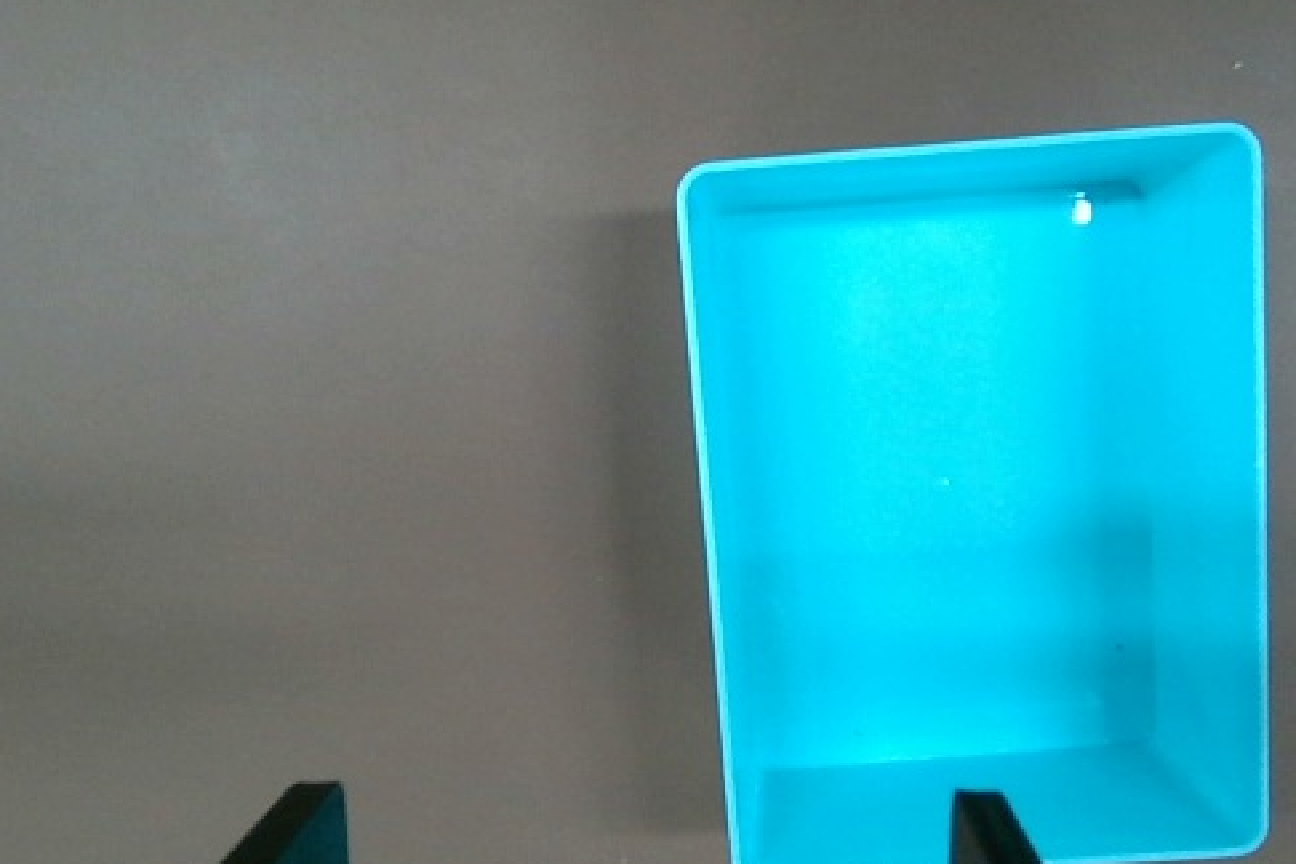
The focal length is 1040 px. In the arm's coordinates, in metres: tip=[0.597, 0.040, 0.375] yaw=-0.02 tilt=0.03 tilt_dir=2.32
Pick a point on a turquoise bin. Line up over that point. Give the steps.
Turquoise bin: pixel (977, 356)
Where the gripper would land: (706, 522)
Error right in the picture ≈ 0.135 m
Error up in the picture ≈ 0.066 m
Picture right, in the arm's axes = (cos(yaw), sin(yaw)) = (cos(-0.02), sin(-0.02)) = (1.000, -0.020)
Picture up, in the arm's axes = (-sin(yaw), cos(yaw)) = (0.020, 1.000)
Move = error right × picture right + error up × picture up = 0.135 × (1.000, -0.020) + 0.066 × (0.020, 1.000) = (0.136, 0.063) m
Goal = tip + move = (0.597, 0.040) + (0.136, 0.063) = (0.733, 0.103) m
Length of the move = √(0.136² + 0.063²) = 0.150 m
Lined up to begin with (within 0.02 m)? 0.150 ≥ 0.02, so no
